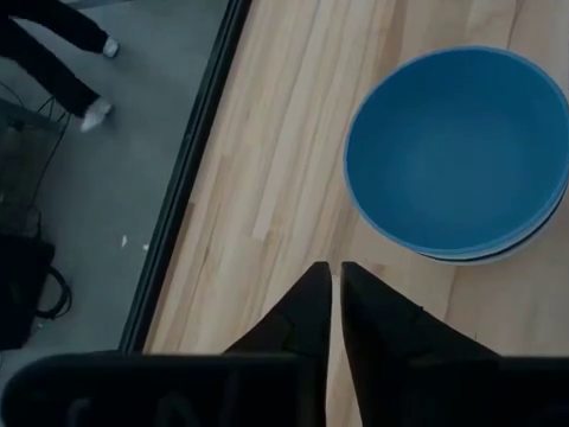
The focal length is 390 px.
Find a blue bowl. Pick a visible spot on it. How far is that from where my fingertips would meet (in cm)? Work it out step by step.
Where the fingertips would meet: pixel (340, 284), depth: about 11.0 cm
Blue bowl: pixel (461, 140), depth: about 27.5 cm
Ahead = object depth - fingertip depth = 27.5 - 11.0 = 16.5 cm
Right of the fingertips: about 10.3 cm
Down from the fingertips: about -7.4 cm
Distance = sqrt(ahead^2 + right^2 + down^2) = sqrt(16.5^2 + 10.3^2 + (-7.4)^2) = 20.8 cm
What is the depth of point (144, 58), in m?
2.192
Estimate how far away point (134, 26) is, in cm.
233.1
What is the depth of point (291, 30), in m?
0.559
